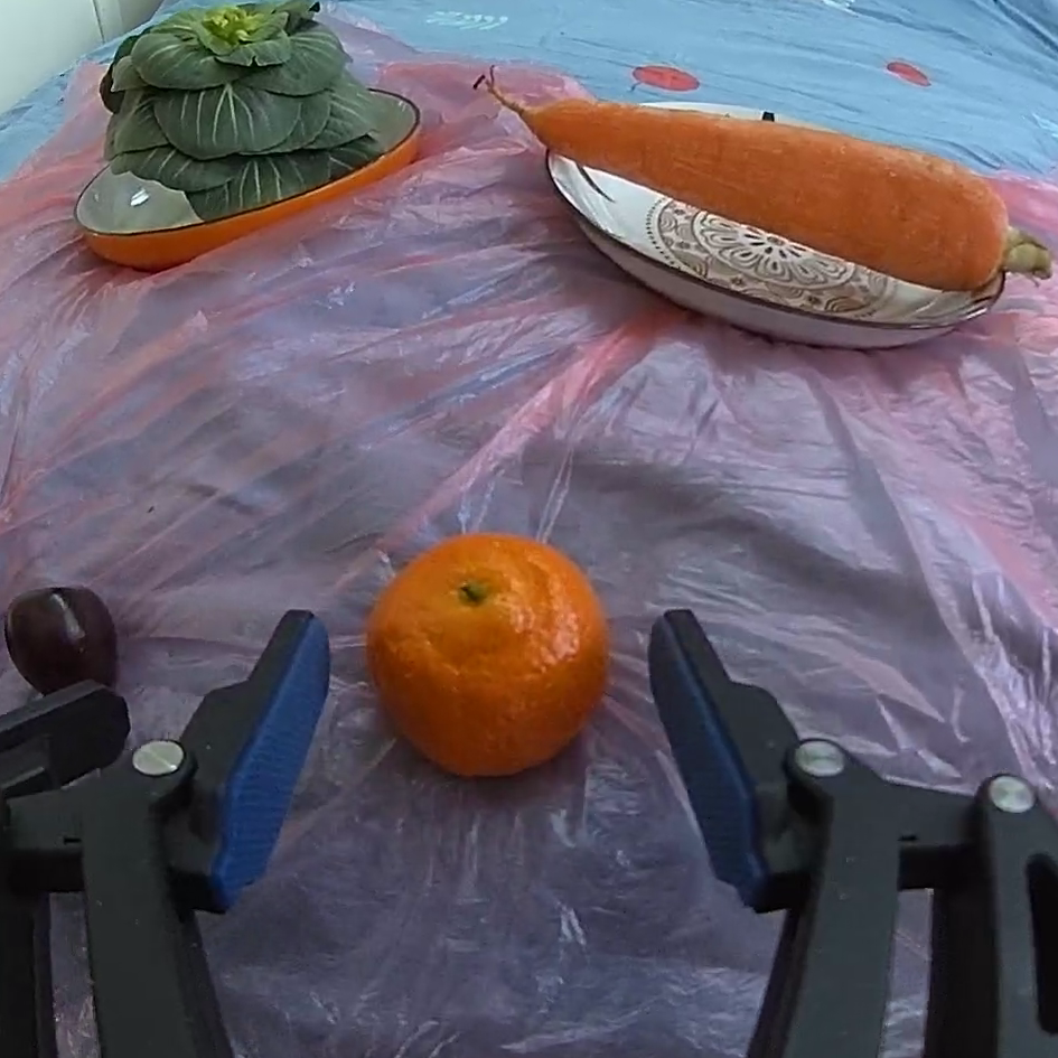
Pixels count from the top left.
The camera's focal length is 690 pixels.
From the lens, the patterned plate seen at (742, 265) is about 22 centimeters away.
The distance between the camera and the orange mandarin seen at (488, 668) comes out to 11 centimeters.
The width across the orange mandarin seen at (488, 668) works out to 4 centimeters.
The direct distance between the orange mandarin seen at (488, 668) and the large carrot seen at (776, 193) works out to 19 centimeters.
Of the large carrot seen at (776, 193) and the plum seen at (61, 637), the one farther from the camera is the large carrot.
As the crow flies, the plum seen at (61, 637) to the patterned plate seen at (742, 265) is 23 centimeters.
